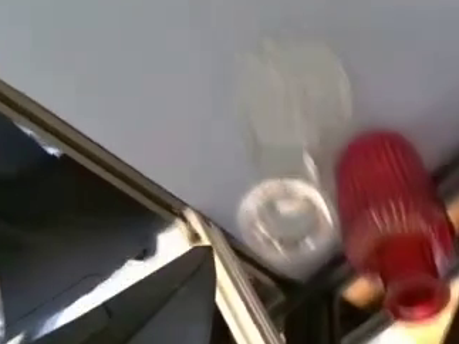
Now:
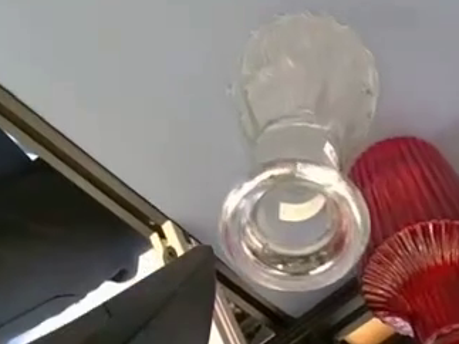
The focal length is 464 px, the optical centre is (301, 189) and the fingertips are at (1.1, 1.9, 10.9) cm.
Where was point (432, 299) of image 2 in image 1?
[395, 259]
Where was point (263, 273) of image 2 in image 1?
[271, 251]
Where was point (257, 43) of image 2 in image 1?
[252, 68]
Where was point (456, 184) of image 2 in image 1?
[418, 168]
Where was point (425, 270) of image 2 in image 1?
[390, 238]
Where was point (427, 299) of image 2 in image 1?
[392, 259]
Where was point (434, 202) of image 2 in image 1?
[397, 186]
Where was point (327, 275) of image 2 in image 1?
[319, 249]
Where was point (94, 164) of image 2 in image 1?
[122, 163]
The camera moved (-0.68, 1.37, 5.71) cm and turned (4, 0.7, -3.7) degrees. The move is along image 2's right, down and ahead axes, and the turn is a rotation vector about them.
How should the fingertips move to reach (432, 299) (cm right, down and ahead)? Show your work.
In image 1: (395, 259)
Lens distortion: small
Corrected for the turn = (395, 259) rotated by (-4, -0.7, 3.7) degrees = (385, 298)
Parallax in x = 385 - 432 = -47 px
Pixels from centre = 385 - 301 = 84 px
Depth = (focal length * move right - pixels from centre * move ahead) / parallax = (464 * (-0.68) - 84 * 5.71) / (-47) = (-315.52 - 479.64) / (-47) = -795.16 / (-47) = 16.9 cm
Right of the camera = (x - centre x) * depth / focal length = (432 - 301) * 16.9 / 464 = 4.8 cm
Down from the camera = (y - centre y) * depth / focal length = (299 - 189) * 16.9 / 464 = 4.0 cm
Offset = (right, down, depth) - fingertips = (4.8, 4.0, 16.9) - (1.1, 1.9, 10.9) = (3.7, 2.1, 6.0) cm
Between the fingers? no
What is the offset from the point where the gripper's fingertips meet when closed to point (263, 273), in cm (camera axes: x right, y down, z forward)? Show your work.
In image 1: (271, 251)
Lens distortion: small
Corrected for the turn = (271, 251) rotated by (-4, -0.7, 3.7) degrees = (260, 282)
Parallax in y = 282 - 273 = 9 px, too small to triangulate
Depth ~ 12.6 cm
Right of the camera = (x - centre x) * depth / focal length = (263 - 301) * 12.6 / 464 = -1.0 cm
Down from the camera = (y - centre y) * depth / focal length = (273 - 189) * 12.6 / 464 = 2.3 cm
Offset = (right, down, depth) - fingertips = (-1.0, 2.3, 12.6) - (1.1, 1.9, 10.9) = (-2.1, 0.4, 1.7) cm
Between the fingers? maybe
